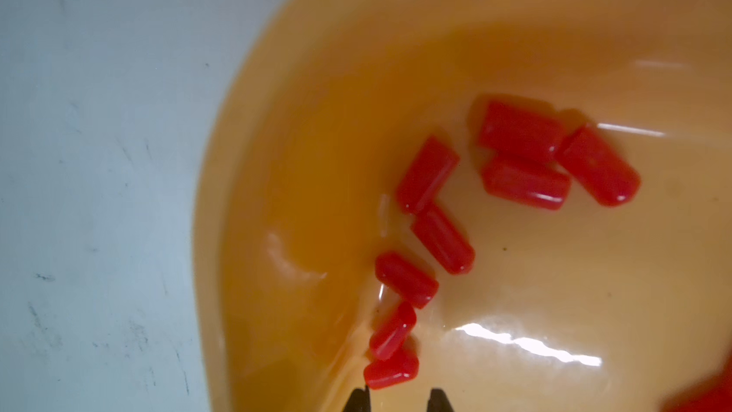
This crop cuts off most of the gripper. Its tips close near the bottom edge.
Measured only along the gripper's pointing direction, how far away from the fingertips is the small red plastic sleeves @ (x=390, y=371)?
0.023 m
